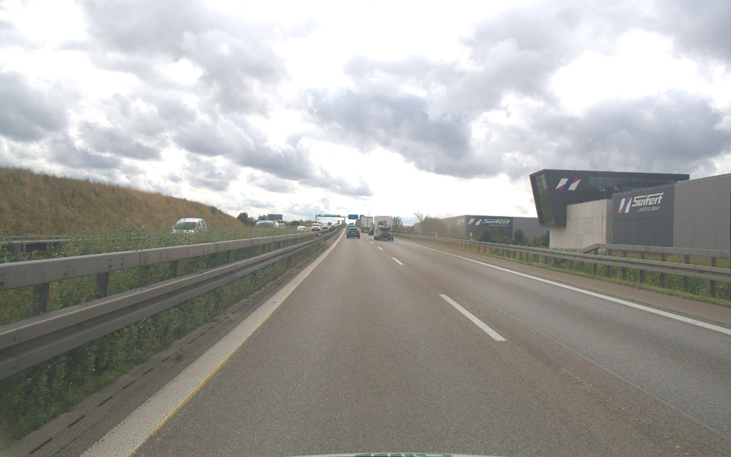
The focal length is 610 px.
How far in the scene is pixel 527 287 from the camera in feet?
54.2

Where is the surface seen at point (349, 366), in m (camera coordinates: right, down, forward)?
(-0.25, 1.51, 6.88)

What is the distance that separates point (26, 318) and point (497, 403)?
4107 millimetres

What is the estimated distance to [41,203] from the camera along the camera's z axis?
5068cm

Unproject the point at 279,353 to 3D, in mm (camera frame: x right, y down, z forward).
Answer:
(-1116, 1487, 7456)

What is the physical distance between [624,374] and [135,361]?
532cm

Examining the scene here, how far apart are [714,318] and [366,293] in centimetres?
717

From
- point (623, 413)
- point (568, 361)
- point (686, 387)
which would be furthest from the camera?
point (568, 361)

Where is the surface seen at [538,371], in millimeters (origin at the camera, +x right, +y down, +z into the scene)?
(1807, 1516, 6651)

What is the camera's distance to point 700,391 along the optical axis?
236 inches

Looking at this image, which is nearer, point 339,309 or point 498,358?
point 498,358

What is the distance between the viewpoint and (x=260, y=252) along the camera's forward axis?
1588cm

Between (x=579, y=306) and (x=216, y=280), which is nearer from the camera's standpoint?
(x=216, y=280)

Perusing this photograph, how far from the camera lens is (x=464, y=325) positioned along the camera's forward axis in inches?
391

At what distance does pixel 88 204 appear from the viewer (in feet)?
199

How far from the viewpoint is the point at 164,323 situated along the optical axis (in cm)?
755

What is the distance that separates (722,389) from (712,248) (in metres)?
11.1

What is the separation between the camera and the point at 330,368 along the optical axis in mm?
6788

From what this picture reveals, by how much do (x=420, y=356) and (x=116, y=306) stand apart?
11.4ft

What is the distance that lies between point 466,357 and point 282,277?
12.2 m

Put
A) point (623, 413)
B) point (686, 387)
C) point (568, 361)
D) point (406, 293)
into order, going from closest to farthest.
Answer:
point (623, 413), point (686, 387), point (568, 361), point (406, 293)

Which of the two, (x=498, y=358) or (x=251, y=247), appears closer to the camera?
(x=498, y=358)

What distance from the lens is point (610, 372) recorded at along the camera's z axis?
673 centimetres
